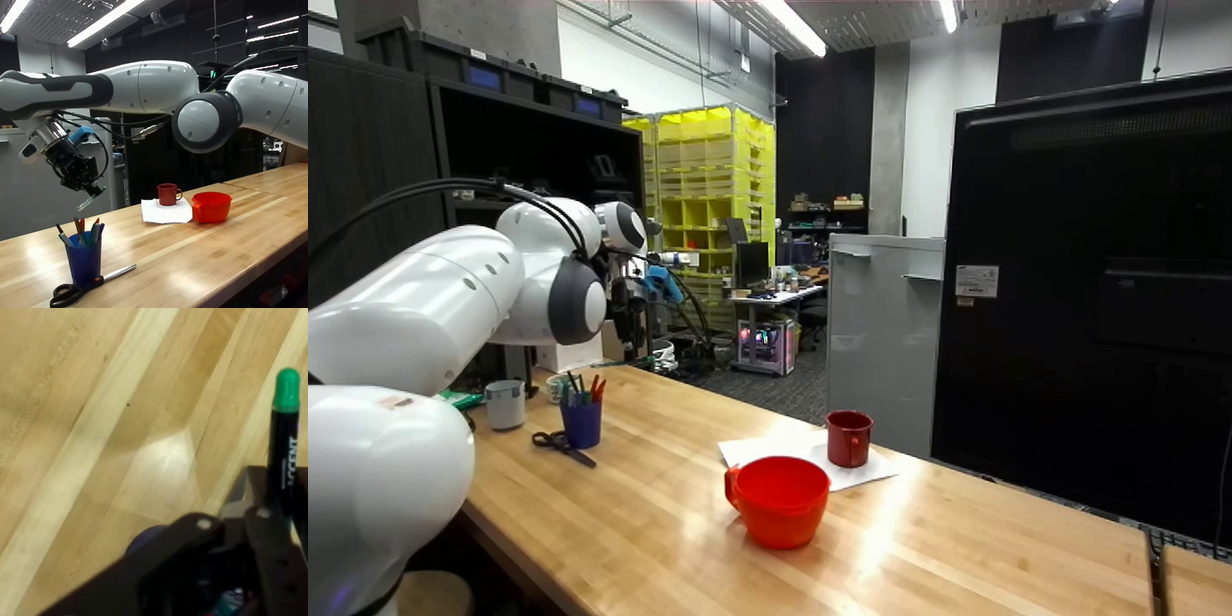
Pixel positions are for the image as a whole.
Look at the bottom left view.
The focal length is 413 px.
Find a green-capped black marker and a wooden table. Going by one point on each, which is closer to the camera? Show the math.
Green-capped black marker: pixel (285, 436), depth ≈ 14.9 cm
Wooden table: pixel (101, 389), depth ≈ 29.5 cm
Compare the depths: 14.9 < 29.5
Closer to the camera: green-capped black marker
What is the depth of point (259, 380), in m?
0.376
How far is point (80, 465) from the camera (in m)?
0.292
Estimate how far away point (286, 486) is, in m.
0.152
